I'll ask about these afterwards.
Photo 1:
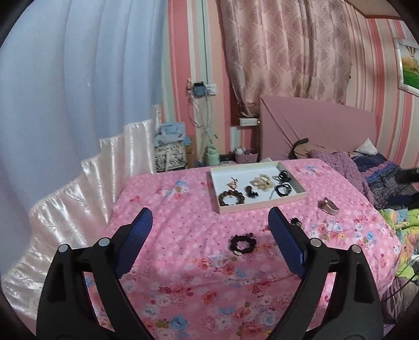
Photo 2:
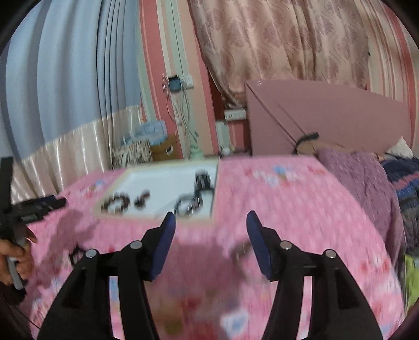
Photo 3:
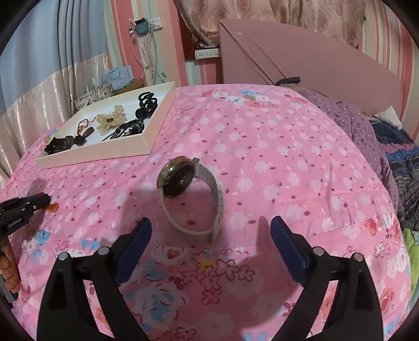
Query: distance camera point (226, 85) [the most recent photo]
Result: 36.5 centimeters
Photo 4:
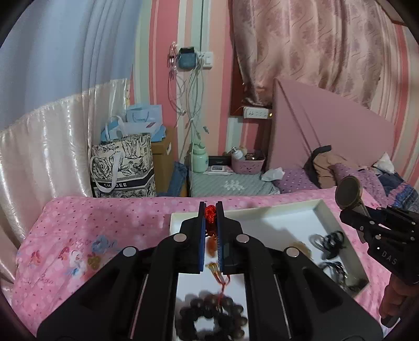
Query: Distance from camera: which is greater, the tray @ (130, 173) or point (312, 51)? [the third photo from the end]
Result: point (312, 51)
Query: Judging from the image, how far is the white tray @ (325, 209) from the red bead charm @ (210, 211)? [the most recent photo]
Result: 31.4 centimeters
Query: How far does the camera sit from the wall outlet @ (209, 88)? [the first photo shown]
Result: 113.1 centimeters
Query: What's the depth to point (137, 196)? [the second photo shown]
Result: 41.9 centimeters
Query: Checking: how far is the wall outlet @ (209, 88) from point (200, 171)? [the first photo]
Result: 74.2 centimeters
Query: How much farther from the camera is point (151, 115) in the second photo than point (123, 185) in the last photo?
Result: 61.6 centimeters
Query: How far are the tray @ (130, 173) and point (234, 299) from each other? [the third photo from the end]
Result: 51.1 centimeters
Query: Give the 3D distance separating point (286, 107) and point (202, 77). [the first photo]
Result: 72.5 centimeters
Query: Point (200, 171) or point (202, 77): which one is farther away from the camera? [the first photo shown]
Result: point (202, 77)
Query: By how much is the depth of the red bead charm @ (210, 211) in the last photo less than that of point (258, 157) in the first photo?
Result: 123.1 centimeters
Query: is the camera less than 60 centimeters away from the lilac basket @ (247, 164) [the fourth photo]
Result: no
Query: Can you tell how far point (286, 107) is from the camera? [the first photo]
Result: 117.9 centimeters
